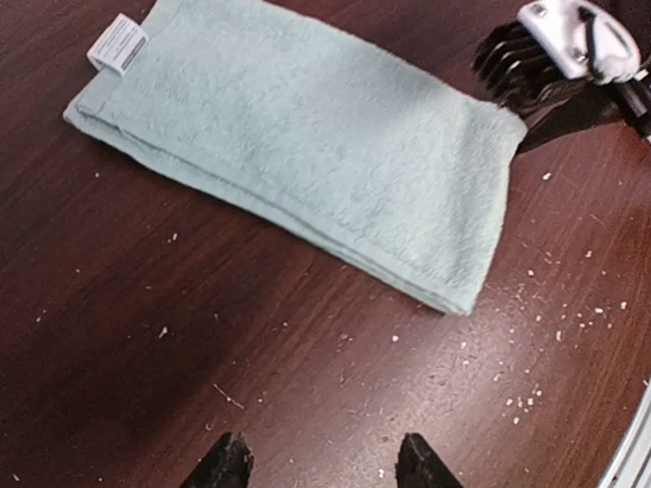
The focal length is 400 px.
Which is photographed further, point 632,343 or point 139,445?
point 632,343

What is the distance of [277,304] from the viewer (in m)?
0.196

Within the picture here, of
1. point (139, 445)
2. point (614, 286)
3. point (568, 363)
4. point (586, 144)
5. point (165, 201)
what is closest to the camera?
point (139, 445)

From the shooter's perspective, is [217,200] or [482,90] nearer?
[217,200]

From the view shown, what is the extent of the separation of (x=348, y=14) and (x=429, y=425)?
0.272 m

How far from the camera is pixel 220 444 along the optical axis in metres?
0.083

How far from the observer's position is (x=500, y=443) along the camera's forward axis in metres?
0.200

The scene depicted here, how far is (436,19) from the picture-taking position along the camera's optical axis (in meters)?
0.274

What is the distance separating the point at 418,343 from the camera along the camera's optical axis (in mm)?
205

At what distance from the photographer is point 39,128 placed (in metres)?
0.191

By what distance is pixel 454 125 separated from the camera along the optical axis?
228 mm

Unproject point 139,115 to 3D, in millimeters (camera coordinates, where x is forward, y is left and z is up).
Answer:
(194, 101, 70)

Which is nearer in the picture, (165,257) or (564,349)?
(165,257)

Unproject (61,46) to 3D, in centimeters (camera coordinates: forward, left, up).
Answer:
(20.7, 17.8, 13.4)

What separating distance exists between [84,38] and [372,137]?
0.204m

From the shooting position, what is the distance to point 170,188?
0.654ft

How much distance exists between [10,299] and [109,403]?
7.9cm

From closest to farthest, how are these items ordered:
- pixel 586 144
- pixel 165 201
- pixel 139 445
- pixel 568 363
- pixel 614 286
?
pixel 139 445, pixel 165 201, pixel 568 363, pixel 614 286, pixel 586 144

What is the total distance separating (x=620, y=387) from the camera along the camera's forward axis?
22.7cm

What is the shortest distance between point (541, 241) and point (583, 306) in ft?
0.189

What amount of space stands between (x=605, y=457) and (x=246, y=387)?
0.256 meters

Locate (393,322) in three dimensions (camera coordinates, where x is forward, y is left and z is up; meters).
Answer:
(0.205, -0.036, -0.041)

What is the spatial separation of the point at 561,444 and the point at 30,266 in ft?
1.097
